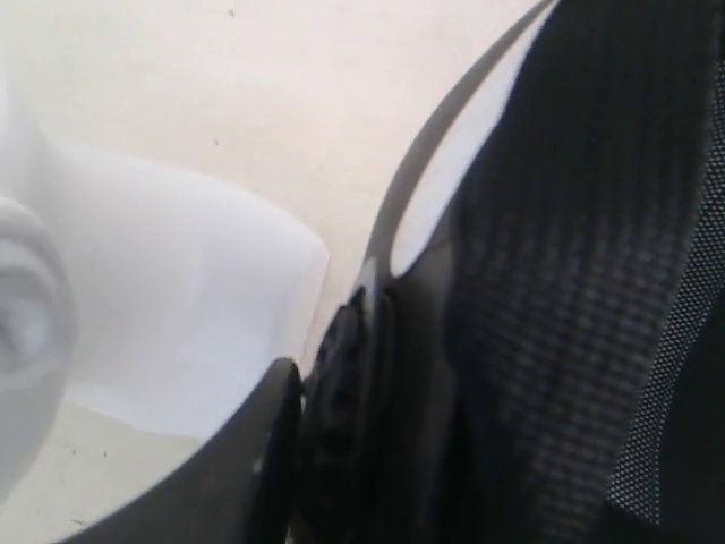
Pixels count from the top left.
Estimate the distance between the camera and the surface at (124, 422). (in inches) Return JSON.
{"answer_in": 13.3}
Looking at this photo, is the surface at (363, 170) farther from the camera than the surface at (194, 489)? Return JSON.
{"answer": true}
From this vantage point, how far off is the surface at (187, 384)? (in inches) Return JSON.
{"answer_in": 12.4}
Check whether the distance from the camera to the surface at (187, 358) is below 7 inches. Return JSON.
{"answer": false}
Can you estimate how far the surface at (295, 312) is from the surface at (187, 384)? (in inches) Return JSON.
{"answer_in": 2.9}
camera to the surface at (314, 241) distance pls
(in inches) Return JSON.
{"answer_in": 12.3}
